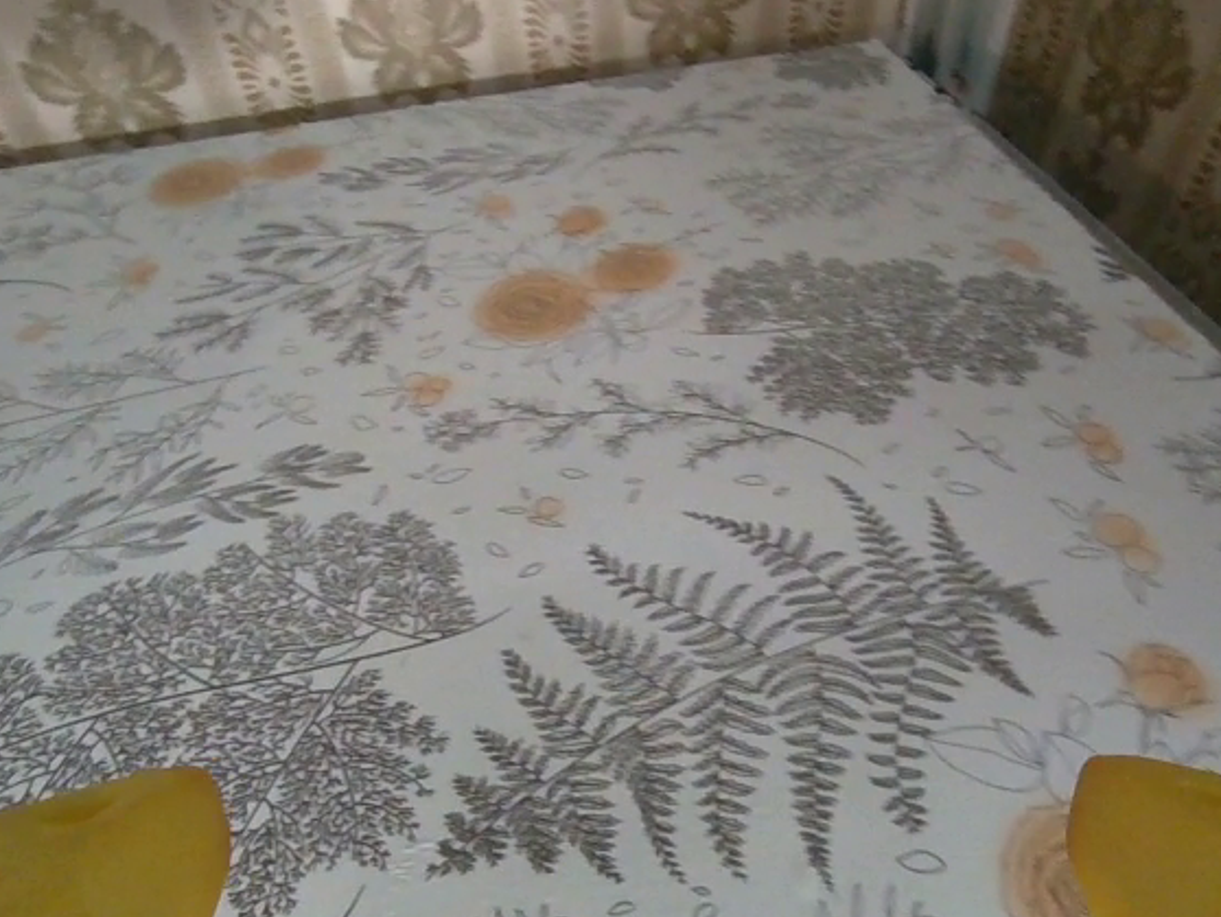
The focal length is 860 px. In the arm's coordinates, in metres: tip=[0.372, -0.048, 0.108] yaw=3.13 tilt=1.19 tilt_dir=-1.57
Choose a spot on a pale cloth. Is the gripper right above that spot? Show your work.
Pale cloth: pixel (633, 504)
Spot straight below the gripper: below the image
Error right in the image ~ -0.004 m
Error up in the image ~ 0.125 m
Image right, in the arm's axes = (cos(yaw), sin(yaw)) = (cos(3.13), sin(3.13)) = (-1.000, 0.012)
Image up, in the arm's axes = (-sin(yaw), cos(yaw)) = (-0.012, -1.000)
Move = error right * image right + error up * image up = -0.004 * (-1.000, 0.012) + 0.125 * (-0.012, -1.000) = (0.003, -0.125) m
New position = tip + move = (0.372, -0.048) + (0.003, -0.125) = (0.375, -0.173) m
Length of the move = sqrt(0.003**2 + (-0.125)**2) = 0.125 m
Lined up (within 0.02 m)? 0.125 >= 0.02, so no
